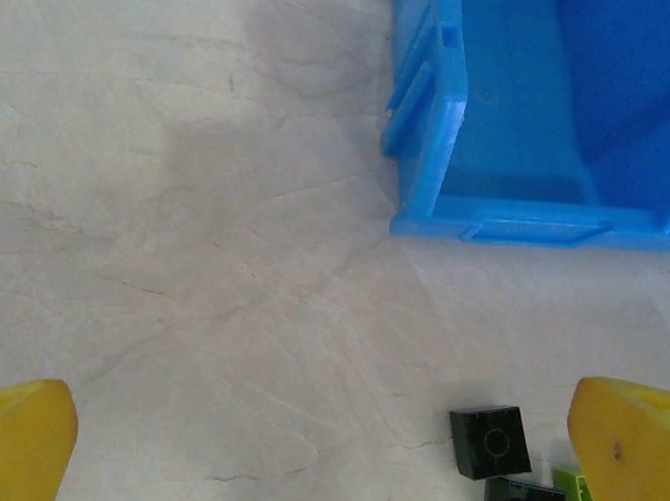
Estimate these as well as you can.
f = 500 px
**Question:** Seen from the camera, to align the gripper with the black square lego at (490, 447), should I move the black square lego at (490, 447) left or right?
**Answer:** Left

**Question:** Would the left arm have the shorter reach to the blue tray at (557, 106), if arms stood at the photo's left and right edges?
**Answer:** No

